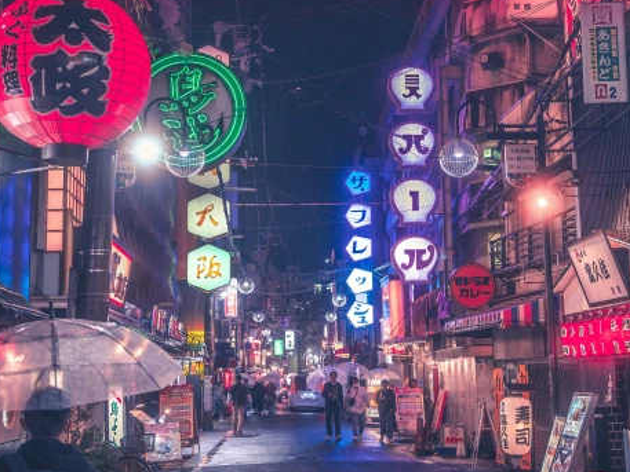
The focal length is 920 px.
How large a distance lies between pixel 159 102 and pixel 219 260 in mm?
18938

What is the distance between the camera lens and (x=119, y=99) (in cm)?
927

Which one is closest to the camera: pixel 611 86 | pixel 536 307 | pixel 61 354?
pixel 61 354

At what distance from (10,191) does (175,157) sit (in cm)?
367

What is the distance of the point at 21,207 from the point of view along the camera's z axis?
1798cm

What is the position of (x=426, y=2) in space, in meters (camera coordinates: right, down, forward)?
(4.86, -10.20, 39.67)

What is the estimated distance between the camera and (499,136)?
20.0m

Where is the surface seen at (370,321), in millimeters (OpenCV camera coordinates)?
(3149, 4877, 52677)

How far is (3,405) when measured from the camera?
6455 mm

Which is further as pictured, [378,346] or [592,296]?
[378,346]

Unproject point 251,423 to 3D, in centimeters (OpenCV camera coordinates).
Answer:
(-309, 911, 4490)

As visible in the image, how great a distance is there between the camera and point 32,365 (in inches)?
259

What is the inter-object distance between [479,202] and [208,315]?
28.1 meters

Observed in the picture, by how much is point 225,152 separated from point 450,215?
2045 cm

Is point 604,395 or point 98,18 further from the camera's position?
point 604,395

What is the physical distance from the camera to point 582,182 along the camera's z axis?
62.7ft

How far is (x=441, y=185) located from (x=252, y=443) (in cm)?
1307

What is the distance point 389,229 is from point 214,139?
1576 inches

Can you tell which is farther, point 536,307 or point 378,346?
point 378,346

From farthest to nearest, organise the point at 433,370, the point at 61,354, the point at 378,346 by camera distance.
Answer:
the point at 378,346
the point at 433,370
the point at 61,354

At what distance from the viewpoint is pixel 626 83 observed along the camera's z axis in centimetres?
1543

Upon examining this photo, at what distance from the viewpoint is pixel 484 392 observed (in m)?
27.3

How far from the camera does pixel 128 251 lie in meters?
26.0
